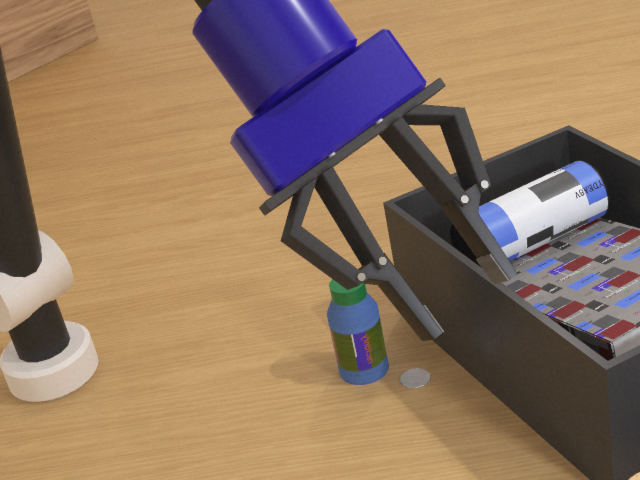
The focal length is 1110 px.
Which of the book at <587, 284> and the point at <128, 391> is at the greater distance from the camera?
The point at <128, 391>
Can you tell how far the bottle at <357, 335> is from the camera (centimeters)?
92.9 cm
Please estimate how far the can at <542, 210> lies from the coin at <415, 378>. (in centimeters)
17.8 cm
